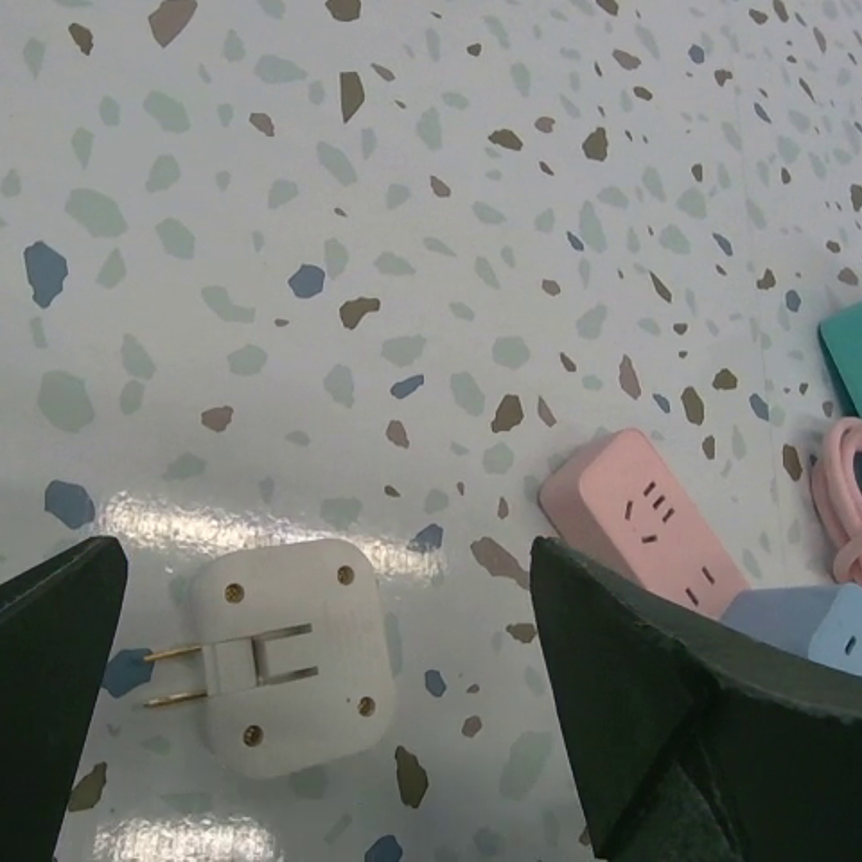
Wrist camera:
Could you work out how far sideways the hand needs to shift to line up with the pink power strip, in centimetres? Count right as positive. Answer: 10.1
Do I correct left or right to get aligned with the plug at (832, 627)? Answer: right
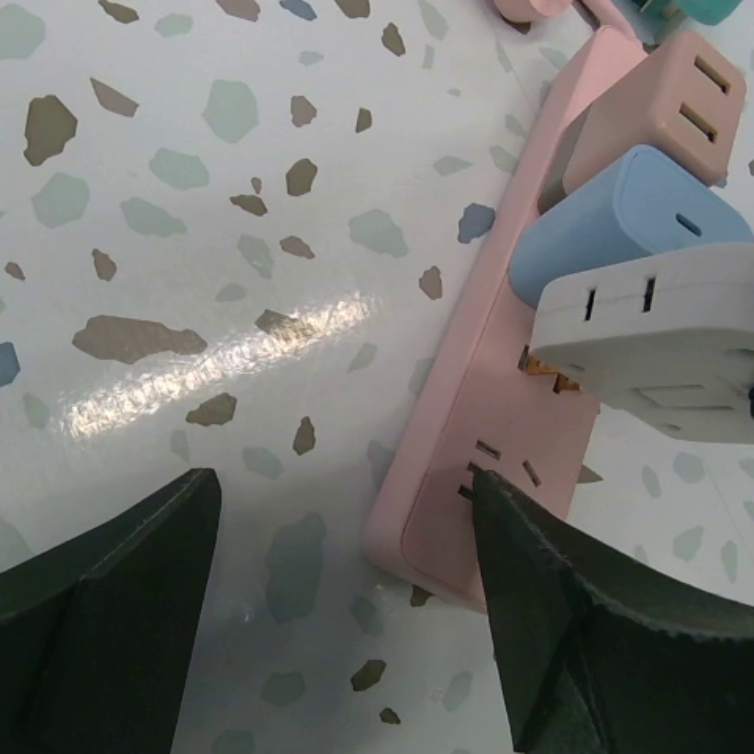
Could you work out how far sideways the hand needs to shift to line up with the pink power strip at (484, 415), in centimetres? Positive means right. Answer: 3.6
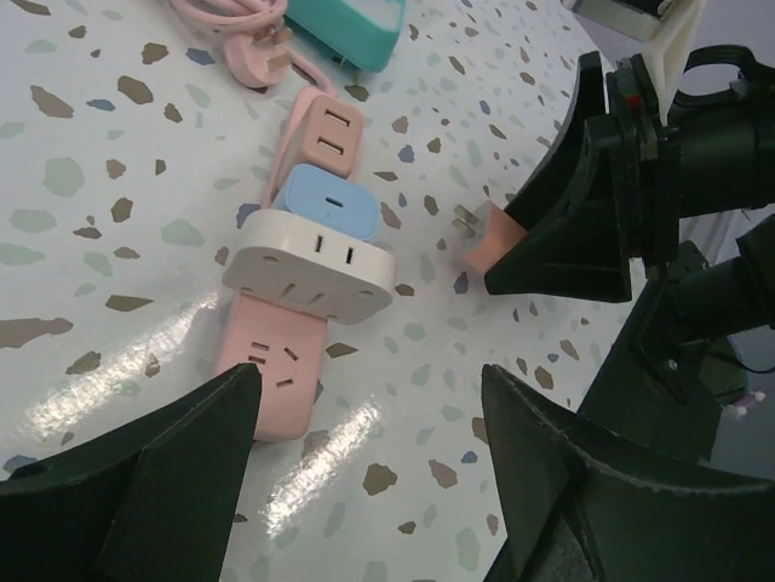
Could you work out how far sideways the hand needs to shift to line up with the plug at (299, 266), in centimetres? Count right as positive. Answer: -2.7
